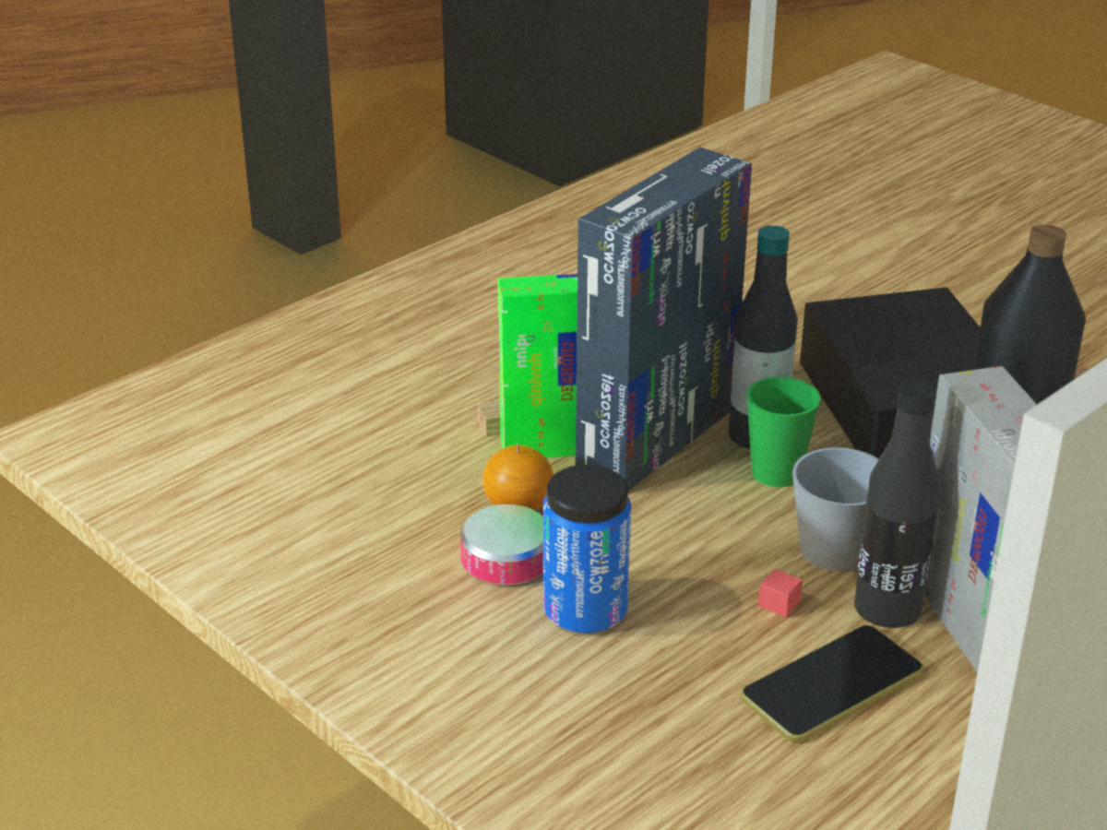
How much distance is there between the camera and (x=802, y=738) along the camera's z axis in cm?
142.5

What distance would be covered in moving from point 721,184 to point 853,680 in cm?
48.1

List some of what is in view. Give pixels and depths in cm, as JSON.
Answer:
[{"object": "box", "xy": [659, 312], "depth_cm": 164.2}, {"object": "phone", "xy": [831, 682], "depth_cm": 147.6}]

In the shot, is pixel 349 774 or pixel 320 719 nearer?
pixel 320 719

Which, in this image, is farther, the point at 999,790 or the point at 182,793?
the point at 182,793

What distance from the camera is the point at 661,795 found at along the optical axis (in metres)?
1.380

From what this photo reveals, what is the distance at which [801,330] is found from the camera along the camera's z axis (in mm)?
1975

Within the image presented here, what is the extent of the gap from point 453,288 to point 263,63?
152.3cm

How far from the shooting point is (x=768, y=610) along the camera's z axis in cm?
156.6

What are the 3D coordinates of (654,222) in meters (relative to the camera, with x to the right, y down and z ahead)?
(0.091, -0.173, 1.582)

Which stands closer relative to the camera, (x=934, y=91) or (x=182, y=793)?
(x=182, y=793)

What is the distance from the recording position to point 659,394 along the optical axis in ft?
5.570

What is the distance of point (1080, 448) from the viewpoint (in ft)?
2.579

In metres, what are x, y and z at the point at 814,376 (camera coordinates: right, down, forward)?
(0.277, -0.041, 1.874)

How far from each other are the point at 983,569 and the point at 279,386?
786mm

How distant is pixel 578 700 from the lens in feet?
4.822

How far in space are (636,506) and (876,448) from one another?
0.800ft

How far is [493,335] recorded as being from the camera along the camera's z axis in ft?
6.446
